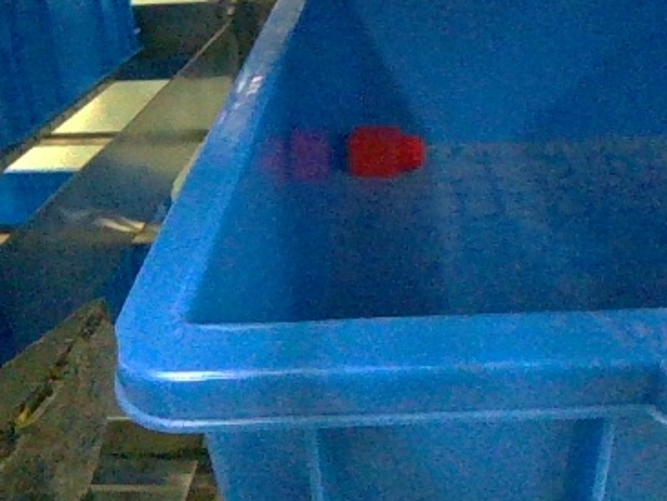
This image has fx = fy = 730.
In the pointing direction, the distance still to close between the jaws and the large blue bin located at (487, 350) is 3.9 cm.
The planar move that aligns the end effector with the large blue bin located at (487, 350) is 1.9 cm right and 4.2 cm down.
